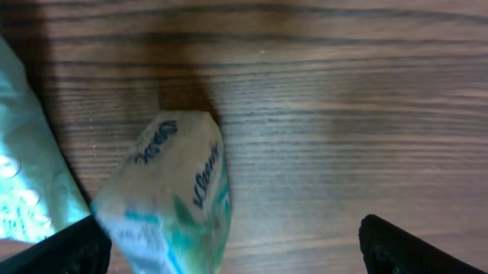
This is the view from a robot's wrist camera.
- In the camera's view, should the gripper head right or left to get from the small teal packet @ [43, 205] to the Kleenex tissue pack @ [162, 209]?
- Right.
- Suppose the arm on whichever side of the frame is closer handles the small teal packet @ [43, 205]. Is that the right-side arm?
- No.
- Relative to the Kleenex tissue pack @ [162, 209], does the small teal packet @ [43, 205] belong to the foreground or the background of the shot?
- The background.
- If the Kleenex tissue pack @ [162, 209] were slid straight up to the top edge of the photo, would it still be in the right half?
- No.
